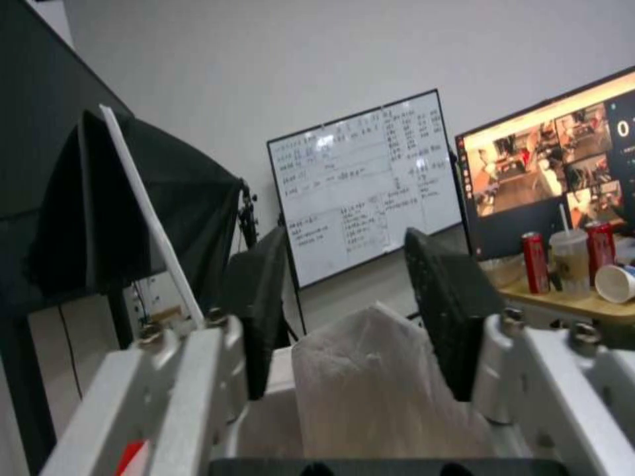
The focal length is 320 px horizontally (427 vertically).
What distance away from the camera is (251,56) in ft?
7.935

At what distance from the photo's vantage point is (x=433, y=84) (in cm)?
263.4

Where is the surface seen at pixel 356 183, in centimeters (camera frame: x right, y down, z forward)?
(29.4, -31.3, 246.2)

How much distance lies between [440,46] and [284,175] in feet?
5.065

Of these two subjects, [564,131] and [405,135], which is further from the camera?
[405,135]

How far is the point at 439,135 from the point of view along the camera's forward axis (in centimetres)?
258.0

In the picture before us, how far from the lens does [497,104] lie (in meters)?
2.714

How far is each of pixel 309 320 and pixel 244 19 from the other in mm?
1809

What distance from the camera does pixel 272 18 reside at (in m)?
2.440

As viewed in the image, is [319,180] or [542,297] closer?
[542,297]

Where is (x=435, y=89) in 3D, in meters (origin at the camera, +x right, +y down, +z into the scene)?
(0.943, -0.896, 2.571)

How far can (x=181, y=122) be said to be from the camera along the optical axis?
7.713 feet

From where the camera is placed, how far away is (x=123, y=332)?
1151mm

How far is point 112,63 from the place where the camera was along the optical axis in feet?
7.489

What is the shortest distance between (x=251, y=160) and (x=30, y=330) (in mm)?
1810

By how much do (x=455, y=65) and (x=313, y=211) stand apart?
5.015ft

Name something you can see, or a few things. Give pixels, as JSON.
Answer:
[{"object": "pale bag material", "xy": [377, 383]}]

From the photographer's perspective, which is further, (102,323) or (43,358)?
(102,323)
